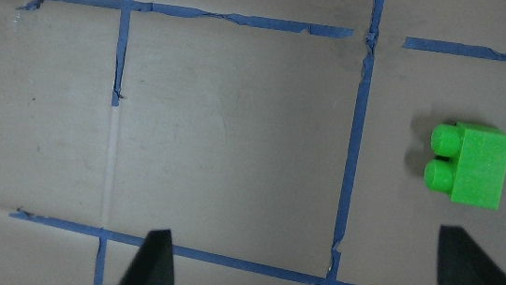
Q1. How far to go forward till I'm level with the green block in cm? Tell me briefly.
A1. About 19.2 centimetres, forward only.

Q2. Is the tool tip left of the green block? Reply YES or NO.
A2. YES

